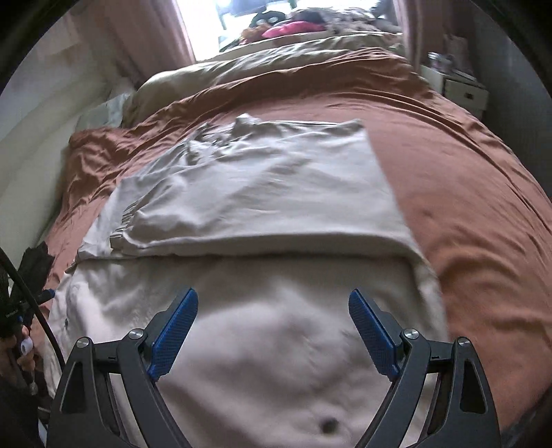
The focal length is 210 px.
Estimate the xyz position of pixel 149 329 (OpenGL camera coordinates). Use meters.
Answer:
(-0.052, -0.040, -0.072)

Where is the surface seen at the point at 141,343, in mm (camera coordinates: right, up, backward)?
(-51, -42, -62)

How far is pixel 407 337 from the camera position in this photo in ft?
0.217

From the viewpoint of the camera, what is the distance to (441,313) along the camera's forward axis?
152 millimetres

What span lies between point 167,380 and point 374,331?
8.54 inches

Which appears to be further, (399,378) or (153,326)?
(153,326)

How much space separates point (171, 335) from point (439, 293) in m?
0.231

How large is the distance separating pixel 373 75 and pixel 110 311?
0.882 meters

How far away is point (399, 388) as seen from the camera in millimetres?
44

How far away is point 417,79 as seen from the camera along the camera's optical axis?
42.6 cm

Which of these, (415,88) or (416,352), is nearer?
(416,352)

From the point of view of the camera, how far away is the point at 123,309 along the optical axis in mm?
251

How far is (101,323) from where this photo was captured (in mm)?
238

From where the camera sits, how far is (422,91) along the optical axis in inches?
16.45

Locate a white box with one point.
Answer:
(466, 93)

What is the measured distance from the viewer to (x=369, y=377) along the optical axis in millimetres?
148

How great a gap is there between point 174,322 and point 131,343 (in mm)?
23

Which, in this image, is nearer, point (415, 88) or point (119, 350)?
point (119, 350)
